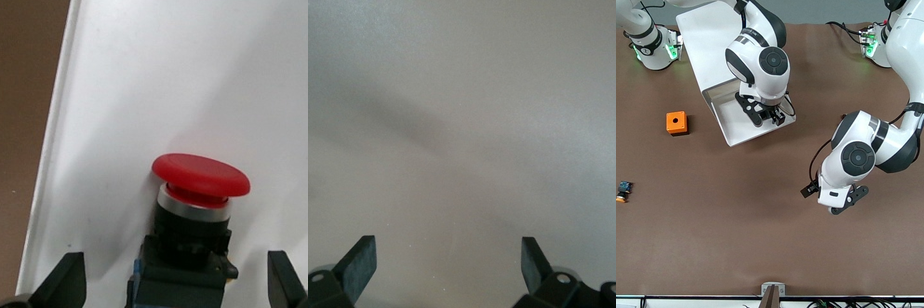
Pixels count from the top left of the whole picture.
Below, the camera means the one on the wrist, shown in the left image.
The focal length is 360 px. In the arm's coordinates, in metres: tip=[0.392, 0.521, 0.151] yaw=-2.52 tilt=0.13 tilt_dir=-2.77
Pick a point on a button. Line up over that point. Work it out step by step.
Button: pixel (190, 227)
Where the gripper would land: (175, 261)
Offset right in the picture ≈ 0.004 m
Offset up in the picture ≈ 0.029 m
Picture right, in the arm's axes = (cos(yaw), sin(yaw)) = (cos(-2.52), sin(-2.52)) = (-0.813, -0.582)
Picture up, in the arm's axes = (-sin(yaw), cos(yaw)) = (0.582, -0.813)
Move = offset right · picture right + offset up · picture up = 0.004 · (-0.813, -0.582) + 0.029 · (0.582, -0.813) = (0.014, -0.026) m
Goal = tip + move = (0.392, 0.521) + (0.014, -0.026) = (0.406, 0.495) m
Distance to move = √(0.014² + (-0.026)²) = 0.030 m
Lined up already (within 0.02 m)? 0.030 ≥ 0.02, so no
